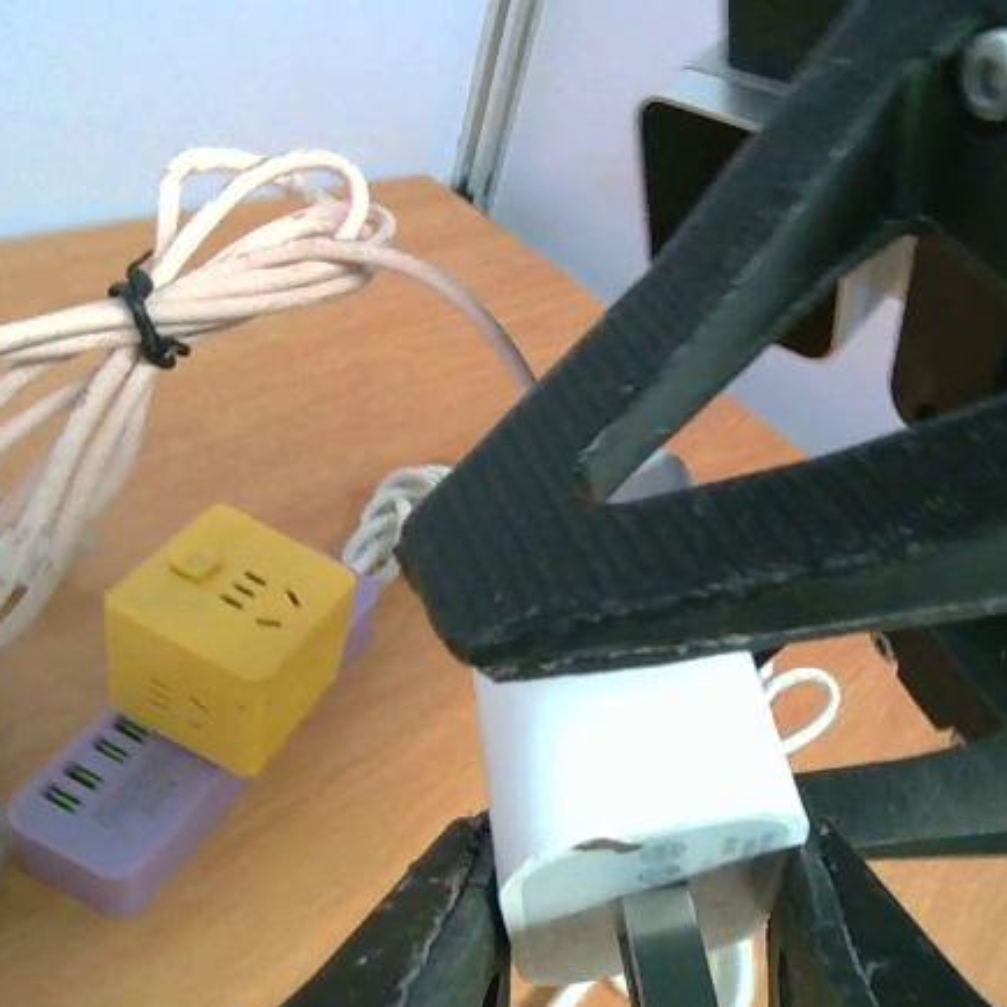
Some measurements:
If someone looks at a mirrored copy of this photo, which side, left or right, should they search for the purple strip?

right

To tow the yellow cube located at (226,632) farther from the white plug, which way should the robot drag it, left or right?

left

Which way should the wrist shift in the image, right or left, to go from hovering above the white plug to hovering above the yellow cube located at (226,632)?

left

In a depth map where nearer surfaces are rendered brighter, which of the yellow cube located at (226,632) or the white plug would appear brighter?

the white plug

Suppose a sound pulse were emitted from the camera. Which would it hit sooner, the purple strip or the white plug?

the white plug

